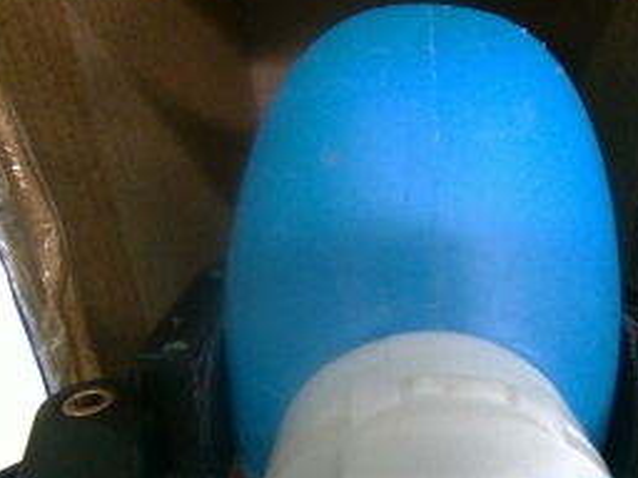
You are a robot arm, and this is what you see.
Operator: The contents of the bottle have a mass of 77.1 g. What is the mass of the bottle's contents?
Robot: 77.1 g
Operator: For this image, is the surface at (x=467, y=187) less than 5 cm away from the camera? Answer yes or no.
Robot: no
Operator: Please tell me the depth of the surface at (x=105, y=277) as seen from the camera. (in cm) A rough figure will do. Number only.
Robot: 7
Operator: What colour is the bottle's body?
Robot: The bottle's body is blue.
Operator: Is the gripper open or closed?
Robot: Open, around the bottle
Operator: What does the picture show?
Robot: A close-up of a blue plastic bottle with a white cap between dark gripper parts, with a brown surface behind it.
